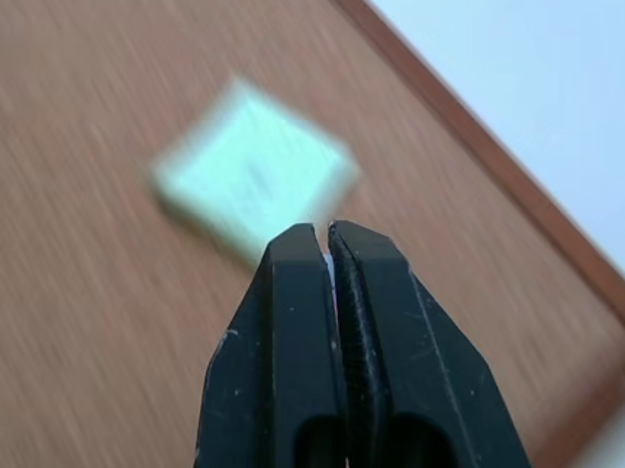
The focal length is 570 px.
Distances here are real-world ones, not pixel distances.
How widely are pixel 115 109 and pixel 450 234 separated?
0.430 ft

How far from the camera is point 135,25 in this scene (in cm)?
21.8

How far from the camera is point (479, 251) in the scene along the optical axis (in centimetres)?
22.0

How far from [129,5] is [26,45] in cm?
4.8

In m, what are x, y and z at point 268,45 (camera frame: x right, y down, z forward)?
(-0.018, -0.081, 0.239)

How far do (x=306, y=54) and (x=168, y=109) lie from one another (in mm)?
74

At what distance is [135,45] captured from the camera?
21.2 centimetres

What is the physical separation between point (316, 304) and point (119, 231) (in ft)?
0.385

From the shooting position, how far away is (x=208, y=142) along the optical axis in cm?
20.0

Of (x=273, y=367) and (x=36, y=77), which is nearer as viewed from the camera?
(x=273, y=367)

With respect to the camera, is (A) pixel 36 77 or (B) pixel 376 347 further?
(A) pixel 36 77

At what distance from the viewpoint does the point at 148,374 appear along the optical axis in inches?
6.06

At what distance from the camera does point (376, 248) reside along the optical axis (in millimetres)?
84

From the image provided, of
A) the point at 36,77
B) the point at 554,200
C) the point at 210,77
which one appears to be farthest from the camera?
the point at 554,200

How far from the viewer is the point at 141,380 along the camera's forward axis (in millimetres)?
153

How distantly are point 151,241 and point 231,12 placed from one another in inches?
4.80

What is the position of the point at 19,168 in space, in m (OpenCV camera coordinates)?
(-0.091, -0.020, 0.170)

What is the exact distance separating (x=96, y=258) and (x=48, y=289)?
1.6 cm

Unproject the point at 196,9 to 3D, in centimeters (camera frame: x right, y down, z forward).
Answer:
(-4.9, -9.6, 23.5)

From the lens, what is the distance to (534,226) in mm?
237

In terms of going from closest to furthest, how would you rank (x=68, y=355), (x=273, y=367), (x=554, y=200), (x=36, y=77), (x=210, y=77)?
1. (x=273, y=367)
2. (x=68, y=355)
3. (x=36, y=77)
4. (x=210, y=77)
5. (x=554, y=200)

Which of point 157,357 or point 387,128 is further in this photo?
point 387,128

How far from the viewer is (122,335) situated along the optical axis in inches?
6.16
